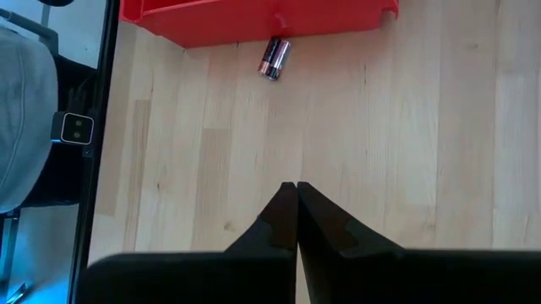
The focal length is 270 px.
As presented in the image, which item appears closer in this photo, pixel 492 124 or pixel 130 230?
pixel 492 124

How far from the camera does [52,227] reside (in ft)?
5.123

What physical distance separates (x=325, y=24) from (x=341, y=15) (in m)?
0.025

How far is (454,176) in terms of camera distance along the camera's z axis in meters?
0.272

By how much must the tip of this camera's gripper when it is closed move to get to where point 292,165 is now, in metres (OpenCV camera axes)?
(0.017, -0.002, 0.219)

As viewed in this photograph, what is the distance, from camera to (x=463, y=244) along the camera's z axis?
0.864 ft

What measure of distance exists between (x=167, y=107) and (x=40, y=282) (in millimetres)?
1797

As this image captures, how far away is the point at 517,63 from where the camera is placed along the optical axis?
0.265 metres

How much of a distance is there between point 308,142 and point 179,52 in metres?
0.237

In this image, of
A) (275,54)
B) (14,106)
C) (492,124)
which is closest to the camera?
(492,124)

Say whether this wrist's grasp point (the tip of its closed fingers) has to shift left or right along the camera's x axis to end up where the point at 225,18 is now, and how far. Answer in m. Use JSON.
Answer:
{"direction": "left", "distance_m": 0.059}

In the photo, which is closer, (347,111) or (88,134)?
(347,111)

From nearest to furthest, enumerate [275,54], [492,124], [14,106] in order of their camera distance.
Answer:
[492,124] < [275,54] < [14,106]

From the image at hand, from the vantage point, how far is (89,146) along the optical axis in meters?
0.430

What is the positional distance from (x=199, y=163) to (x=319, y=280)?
0.317 metres

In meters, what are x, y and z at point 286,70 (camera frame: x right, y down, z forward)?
(0.022, -0.101, 0.344)

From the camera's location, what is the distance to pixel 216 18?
0.303 m

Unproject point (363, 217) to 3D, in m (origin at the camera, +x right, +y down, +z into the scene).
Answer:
(0.102, 0.071, 0.296)

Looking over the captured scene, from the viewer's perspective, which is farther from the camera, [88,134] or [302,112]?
[88,134]

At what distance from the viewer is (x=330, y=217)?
0.075 meters

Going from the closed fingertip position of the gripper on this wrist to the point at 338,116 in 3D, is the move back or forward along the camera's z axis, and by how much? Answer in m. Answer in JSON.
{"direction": "forward", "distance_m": 0.207}

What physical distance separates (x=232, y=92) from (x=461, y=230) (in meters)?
0.299

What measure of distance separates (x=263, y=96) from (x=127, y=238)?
284mm

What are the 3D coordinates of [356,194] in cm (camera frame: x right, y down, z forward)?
(9.5, 4.7, 30.1)

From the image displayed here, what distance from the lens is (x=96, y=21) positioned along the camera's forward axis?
47.4 cm

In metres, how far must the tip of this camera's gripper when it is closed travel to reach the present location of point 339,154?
0.214

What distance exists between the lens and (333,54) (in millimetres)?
327
